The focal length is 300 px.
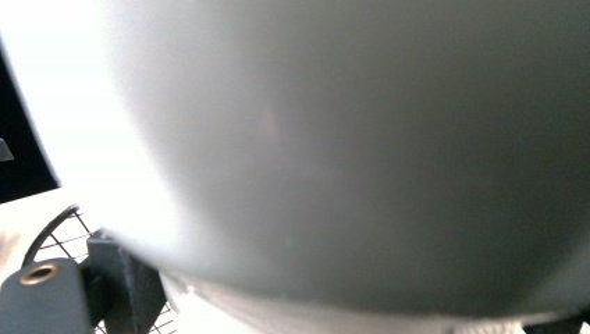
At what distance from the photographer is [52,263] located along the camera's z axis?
0.062m

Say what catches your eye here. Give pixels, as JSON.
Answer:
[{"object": "tumbler", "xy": [348, 139]}]

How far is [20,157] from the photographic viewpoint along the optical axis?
364 mm
